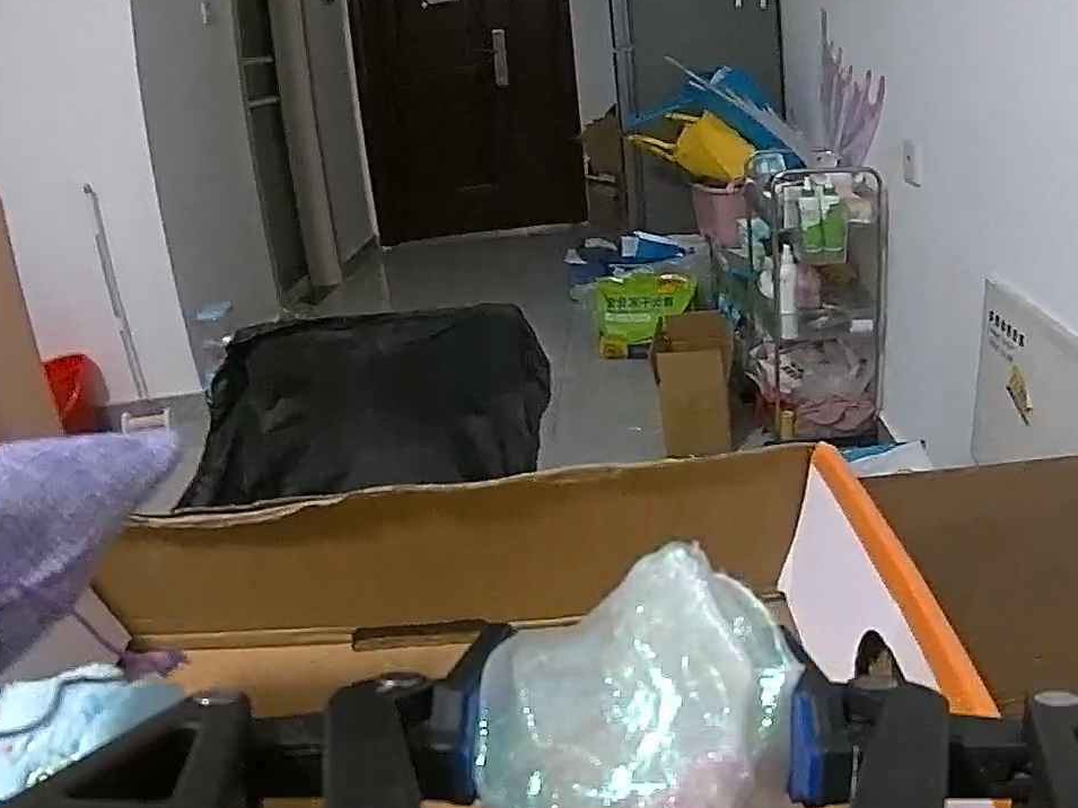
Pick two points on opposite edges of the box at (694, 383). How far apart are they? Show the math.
Real span ≈ 17.1 cm
Endpoints: (656, 383), (728, 383)
Span in pixels = 728 − 656 = 72 px
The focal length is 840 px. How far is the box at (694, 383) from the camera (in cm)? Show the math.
Depth = focal length × real span / span in pixels = 840 × 17.1 / 72 = 199.5 cm
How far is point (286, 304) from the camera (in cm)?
340.7
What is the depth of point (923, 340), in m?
1.628
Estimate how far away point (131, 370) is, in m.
2.441
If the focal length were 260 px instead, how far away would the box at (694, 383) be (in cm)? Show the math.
Depth = focal length × real span / span in pixels = 260 × 17.1 / 72 = 61.8 cm
